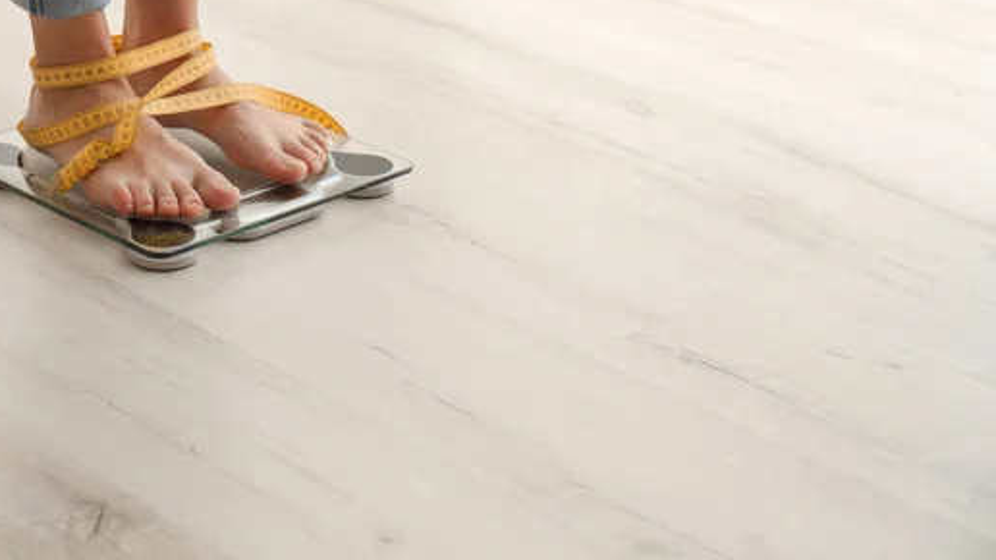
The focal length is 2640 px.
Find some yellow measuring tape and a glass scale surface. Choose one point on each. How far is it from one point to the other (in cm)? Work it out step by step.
Yellow measuring tape: pixel (147, 101), depth ≈ 239.5 cm
Glass scale surface: pixel (182, 232), depth ≈ 232.3 cm
Difference in the image plane ≈ 12.4 cm
Depth difference = 239.5 - 232.3 = 7.2 cm
Distance = sqrt(difference in the image plane^2 + depth difference^2) = sqrt(12.4^2 + 7.2^2) = 14.3 cm
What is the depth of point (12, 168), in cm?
243.9
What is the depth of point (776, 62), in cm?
288.0
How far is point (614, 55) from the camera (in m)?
2.879
